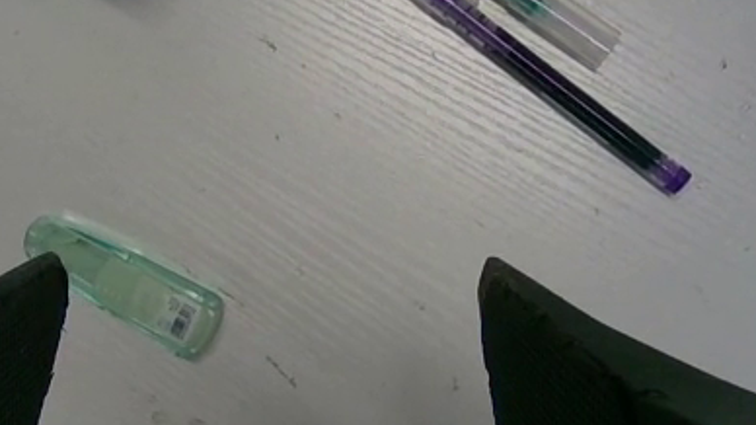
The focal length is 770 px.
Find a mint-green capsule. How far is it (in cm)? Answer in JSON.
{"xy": [123, 287], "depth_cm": 29.3}
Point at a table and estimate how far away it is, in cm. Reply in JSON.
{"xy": [273, 283], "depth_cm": 29.3}
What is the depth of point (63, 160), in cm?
31.2
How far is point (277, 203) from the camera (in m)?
0.294
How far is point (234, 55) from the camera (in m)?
0.300
